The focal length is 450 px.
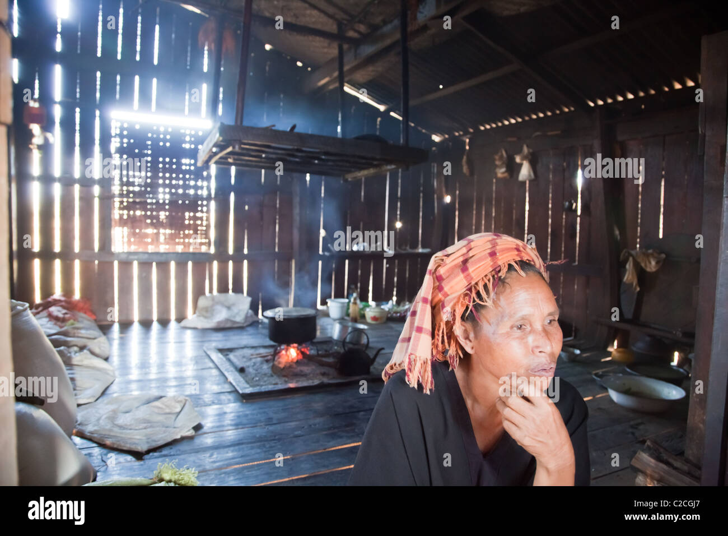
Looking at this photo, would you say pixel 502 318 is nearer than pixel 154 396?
Yes

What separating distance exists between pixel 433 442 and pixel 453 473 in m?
0.14

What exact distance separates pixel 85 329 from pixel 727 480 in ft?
21.8

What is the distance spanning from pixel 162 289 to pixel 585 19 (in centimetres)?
742

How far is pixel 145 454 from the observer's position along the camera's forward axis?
3.31 metres

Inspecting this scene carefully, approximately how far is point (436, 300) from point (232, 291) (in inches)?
281

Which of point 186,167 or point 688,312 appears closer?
point 688,312

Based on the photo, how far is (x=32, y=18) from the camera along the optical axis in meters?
6.74

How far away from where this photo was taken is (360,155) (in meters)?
4.51

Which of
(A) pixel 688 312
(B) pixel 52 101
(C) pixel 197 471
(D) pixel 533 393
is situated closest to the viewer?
(D) pixel 533 393

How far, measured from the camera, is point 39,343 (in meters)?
3.07

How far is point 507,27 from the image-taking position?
18.8 feet

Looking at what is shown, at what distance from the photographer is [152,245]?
7711 mm

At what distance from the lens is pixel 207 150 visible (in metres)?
4.65

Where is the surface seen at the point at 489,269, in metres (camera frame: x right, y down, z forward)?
(0.49, 0.01, 1.74)

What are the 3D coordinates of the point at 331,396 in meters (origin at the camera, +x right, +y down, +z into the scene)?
(-0.34, 1.32, 4.60)

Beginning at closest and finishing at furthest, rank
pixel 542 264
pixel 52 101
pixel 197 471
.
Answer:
pixel 542 264 < pixel 197 471 < pixel 52 101

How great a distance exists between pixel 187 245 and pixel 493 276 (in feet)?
23.7

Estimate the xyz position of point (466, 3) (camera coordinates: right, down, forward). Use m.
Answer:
(1.15, -2.95, 5.01)

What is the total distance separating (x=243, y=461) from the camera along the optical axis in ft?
10.7

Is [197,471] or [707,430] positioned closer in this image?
[707,430]

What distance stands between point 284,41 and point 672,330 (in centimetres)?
758

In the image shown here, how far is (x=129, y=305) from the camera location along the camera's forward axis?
7.70 metres
